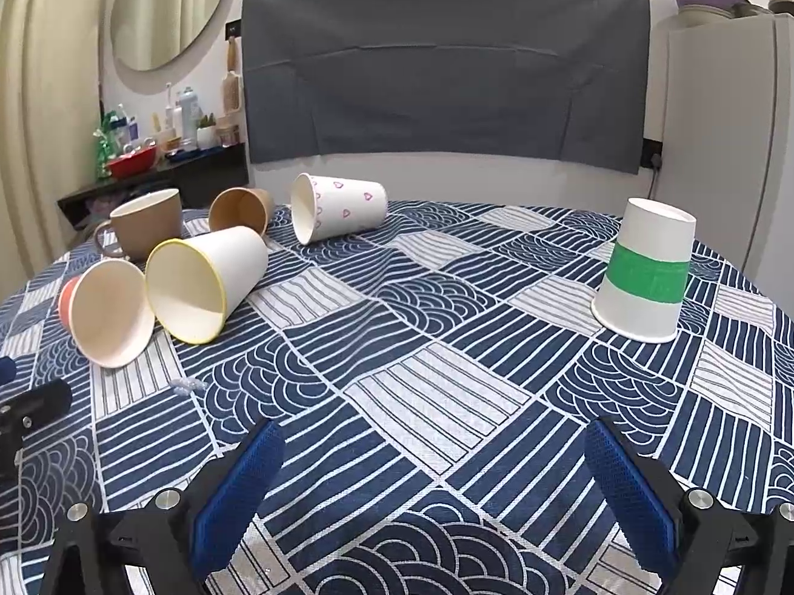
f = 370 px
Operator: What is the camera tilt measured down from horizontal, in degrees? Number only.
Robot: 30
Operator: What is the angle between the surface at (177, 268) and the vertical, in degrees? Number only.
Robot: 17
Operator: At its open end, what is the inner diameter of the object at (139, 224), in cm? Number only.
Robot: 8.1
